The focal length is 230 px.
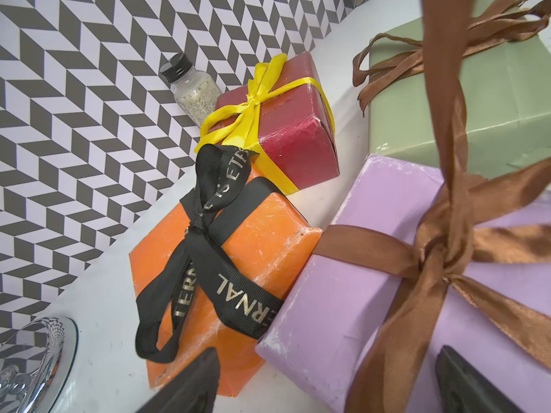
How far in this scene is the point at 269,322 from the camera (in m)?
0.15

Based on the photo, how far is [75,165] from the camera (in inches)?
14.80

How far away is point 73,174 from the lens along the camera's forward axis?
0.38 meters

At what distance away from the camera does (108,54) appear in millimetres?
346

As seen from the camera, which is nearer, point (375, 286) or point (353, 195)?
point (375, 286)

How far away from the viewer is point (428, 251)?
96 millimetres

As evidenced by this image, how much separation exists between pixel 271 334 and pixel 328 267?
45mm

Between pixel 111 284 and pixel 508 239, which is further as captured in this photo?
pixel 111 284

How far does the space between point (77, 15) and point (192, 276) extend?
35.1 cm

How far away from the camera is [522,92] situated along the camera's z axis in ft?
0.44

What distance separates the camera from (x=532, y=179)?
88mm

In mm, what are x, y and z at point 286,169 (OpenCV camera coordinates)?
(14, -36, 246)

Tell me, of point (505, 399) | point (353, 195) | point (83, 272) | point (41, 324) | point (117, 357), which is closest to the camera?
point (505, 399)

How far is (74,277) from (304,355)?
18.45 inches

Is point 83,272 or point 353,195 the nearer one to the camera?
point 353,195

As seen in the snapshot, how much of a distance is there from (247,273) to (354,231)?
7.1cm

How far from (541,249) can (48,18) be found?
483 mm

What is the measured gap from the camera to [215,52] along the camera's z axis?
401 mm

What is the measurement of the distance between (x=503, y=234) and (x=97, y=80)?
0.46m

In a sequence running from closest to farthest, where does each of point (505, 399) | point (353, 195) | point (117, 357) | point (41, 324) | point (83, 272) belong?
1. point (505, 399)
2. point (353, 195)
3. point (117, 357)
4. point (41, 324)
5. point (83, 272)

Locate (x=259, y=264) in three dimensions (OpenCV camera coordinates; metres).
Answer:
(-0.009, 0.035, 0.148)

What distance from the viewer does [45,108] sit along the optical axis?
340 mm

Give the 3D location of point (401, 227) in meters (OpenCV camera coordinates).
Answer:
(0.067, 0.011, 0.114)
